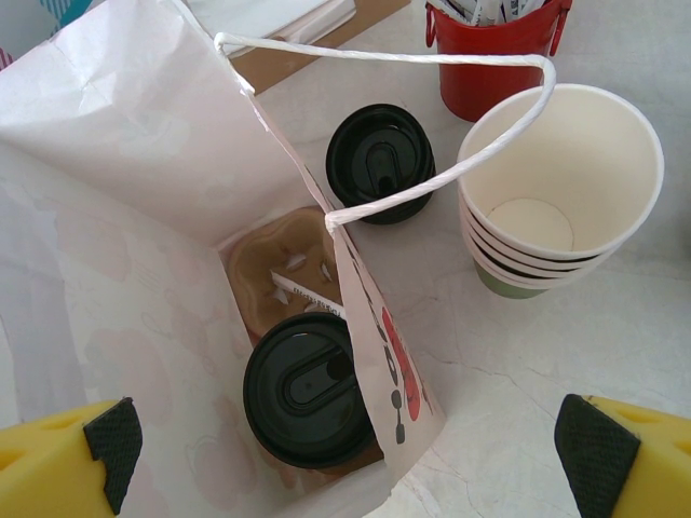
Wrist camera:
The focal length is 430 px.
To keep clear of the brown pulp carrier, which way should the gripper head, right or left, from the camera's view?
right
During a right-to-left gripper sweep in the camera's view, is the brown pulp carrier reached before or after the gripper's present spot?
after
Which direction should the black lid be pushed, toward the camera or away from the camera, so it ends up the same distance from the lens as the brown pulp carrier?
away from the camera
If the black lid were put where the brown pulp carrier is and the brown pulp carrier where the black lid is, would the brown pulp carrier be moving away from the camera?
no
